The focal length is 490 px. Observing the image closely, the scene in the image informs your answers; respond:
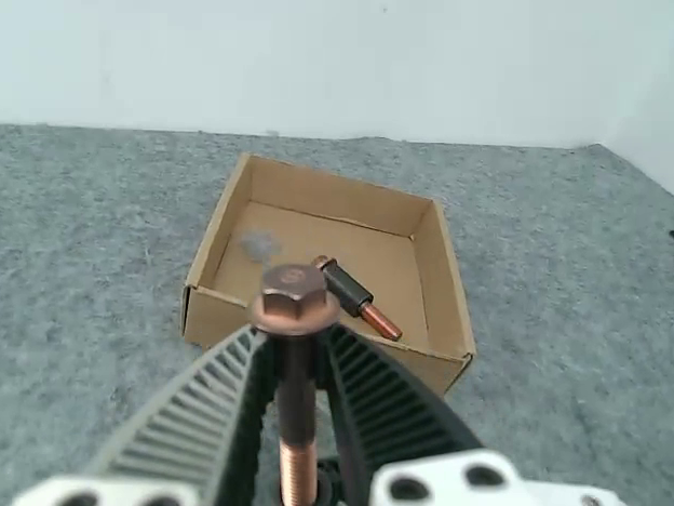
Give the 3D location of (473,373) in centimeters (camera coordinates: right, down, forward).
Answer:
(8.2, 7.2, 29.3)

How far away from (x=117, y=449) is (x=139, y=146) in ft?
1.151

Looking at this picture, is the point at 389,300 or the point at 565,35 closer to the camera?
the point at 389,300

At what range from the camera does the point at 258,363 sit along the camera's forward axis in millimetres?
102

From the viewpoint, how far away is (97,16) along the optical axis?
348 millimetres

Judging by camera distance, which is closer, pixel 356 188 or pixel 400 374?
pixel 400 374

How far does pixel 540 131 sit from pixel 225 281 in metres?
0.474

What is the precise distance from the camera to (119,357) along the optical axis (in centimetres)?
24.2

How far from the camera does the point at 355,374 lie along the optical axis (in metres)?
0.098

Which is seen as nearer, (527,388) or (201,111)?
(527,388)

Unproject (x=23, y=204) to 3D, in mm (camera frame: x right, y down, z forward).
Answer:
(-195, -30, 306)

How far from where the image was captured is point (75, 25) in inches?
13.63

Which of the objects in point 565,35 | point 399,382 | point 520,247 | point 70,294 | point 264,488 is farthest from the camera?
point 565,35

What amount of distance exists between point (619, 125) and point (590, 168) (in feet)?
0.360

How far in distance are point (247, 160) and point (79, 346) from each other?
0.158m

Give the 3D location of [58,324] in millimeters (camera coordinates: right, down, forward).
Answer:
(-140, 36, 247)

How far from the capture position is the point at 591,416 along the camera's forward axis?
0.949 feet

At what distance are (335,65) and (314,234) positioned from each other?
18.0 centimetres

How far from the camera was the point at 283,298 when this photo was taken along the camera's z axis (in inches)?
4.04

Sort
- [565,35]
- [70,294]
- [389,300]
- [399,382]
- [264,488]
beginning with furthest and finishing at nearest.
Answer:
[565,35] → [389,300] → [70,294] → [264,488] → [399,382]

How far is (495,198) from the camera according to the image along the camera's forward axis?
47.4cm

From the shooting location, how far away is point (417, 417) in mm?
86
